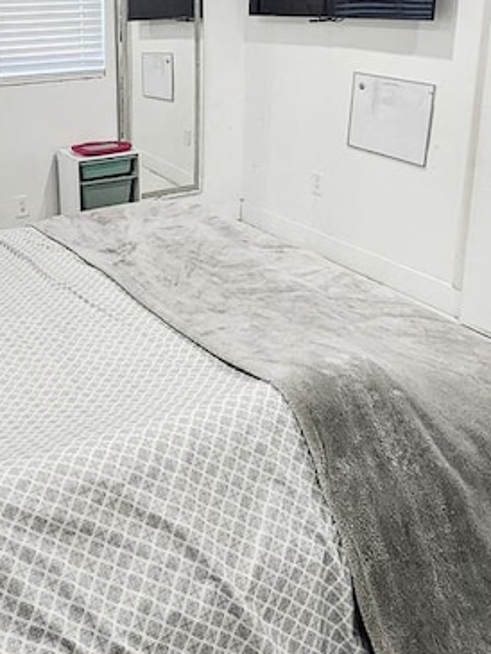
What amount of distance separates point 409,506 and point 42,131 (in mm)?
3627

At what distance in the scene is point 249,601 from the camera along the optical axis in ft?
4.25

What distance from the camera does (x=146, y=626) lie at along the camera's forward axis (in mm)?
1194

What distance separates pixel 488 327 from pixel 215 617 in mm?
2875

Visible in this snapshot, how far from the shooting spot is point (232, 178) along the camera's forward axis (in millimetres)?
5336

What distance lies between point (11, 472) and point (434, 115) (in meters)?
3.26

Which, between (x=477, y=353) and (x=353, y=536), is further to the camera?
(x=477, y=353)

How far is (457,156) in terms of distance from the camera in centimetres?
384

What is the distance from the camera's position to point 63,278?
2356 millimetres

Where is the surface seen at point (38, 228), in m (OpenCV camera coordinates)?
(-0.80, -0.38, 2.84)

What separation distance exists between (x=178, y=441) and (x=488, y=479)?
655mm

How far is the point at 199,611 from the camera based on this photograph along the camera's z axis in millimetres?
1248

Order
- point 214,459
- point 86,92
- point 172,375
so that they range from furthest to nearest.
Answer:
point 86,92, point 172,375, point 214,459

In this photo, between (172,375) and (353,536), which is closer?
(353,536)

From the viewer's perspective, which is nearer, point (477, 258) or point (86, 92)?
point (477, 258)

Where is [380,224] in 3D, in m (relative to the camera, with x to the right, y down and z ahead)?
(0.74, -0.58, 4.37)

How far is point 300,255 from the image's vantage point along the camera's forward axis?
2.58 m

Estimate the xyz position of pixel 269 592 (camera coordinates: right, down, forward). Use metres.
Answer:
(0.04, 0.45, 1.33)

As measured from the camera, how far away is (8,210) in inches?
175

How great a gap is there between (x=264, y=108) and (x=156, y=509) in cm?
411

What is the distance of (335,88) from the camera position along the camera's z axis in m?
4.46

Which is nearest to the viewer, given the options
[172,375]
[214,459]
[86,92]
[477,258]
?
[214,459]

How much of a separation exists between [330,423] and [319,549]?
24 centimetres
